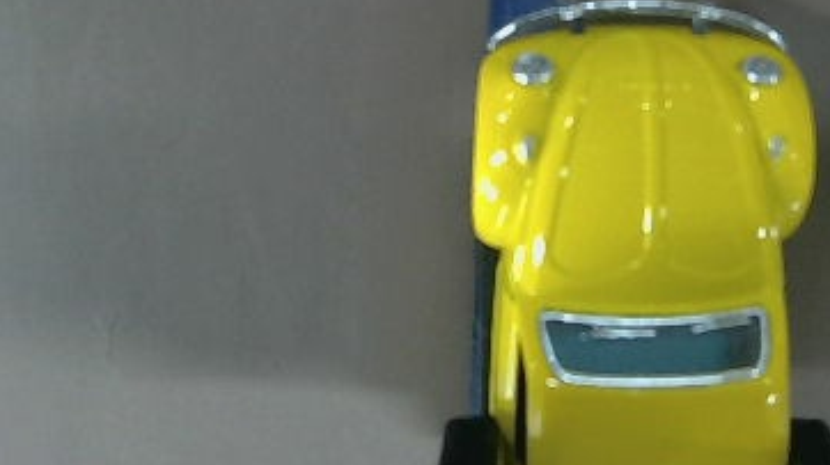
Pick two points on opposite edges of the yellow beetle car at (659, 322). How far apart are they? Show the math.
Real span ≈ 3.9 cm
Endpoints: (491, 322), (787, 322)
Apparent span = 787 - 491 = 296 px
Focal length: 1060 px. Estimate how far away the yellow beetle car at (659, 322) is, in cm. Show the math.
Depth = focal length · real span / apparent span = 1060 · 3.9 / 296 = 14.0 cm
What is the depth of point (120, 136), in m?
0.162
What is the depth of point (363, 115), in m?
0.163
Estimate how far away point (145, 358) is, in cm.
17.0
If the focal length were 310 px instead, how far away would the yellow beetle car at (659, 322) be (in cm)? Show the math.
Depth = focal length · real span / apparent span = 310 · 3.9 / 296 = 4.1 cm
